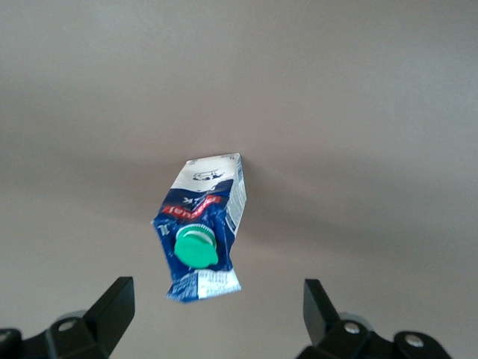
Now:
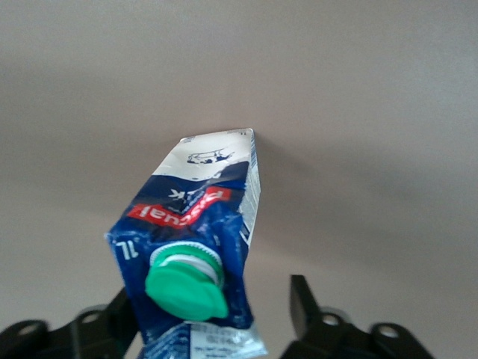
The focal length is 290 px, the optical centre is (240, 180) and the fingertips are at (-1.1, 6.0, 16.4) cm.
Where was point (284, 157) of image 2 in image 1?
[264, 174]
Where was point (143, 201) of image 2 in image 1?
[168, 204]
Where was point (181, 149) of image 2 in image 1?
[188, 169]
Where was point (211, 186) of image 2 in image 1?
[209, 195]
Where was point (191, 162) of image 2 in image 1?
[195, 179]
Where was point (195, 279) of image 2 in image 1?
[201, 242]
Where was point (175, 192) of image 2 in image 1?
[186, 199]
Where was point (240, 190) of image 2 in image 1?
[226, 197]
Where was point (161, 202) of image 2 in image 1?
[179, 205]
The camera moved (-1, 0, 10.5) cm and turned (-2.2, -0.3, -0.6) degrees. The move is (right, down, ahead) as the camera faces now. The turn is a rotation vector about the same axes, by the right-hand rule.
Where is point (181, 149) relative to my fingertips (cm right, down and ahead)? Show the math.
In image 1: (188, 169)
Lens distortion: small
With the camera's turn undone = (188, 169) rotated by (2.2, 0.3, 0.6) degrees = (190, 157)
Parallax in x = 190 − 181 = 9 px, too small to triangulate
Depth by eye ≈ 25.0 cm
Right of the camera = (x − centre x) × depth / focal length = (181 − 240) × 25.0 / 290 = -5.1 cm
Down from the camera = (y − centre y) × depth / focal length = (149 − 180) × 25.0 / 290 = -2.7 cm
Offset = (right, down, depth) − fingertips = (-5.1, -2.7, 25.0) − (-1.1, 6.0, 16.4) = (-4.0, -8.7, 8.6) cm
Between the fingers? no
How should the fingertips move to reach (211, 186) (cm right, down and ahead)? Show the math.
In image 1: (209, 195)
Lens distortion: small
With the camera's turn undone = (209, 195) rotated by (2.2, 0.3, 0.6) degrees = (210, 184)
Parallax in y = 184 − 186 = -2 px, too small to triangulate
Depth by eye ≈ 15.9 cm
Right of the camera = (x − centre x) × depth / focal length = (211 − 240) × 15.9 / 290 = -1.6 cm
Down from the camera = (y − centre y) × depth / focal length = (186 − 180) × 15.9 / 290 = 0.3 cm
Offset = (right, down, depth) − fingertips = (-1.6, 0.3, 15.9) − (-1.1, 6.0, 16.4) = (-0.5, -5.7, -0.5) cm
Between the fingers? no
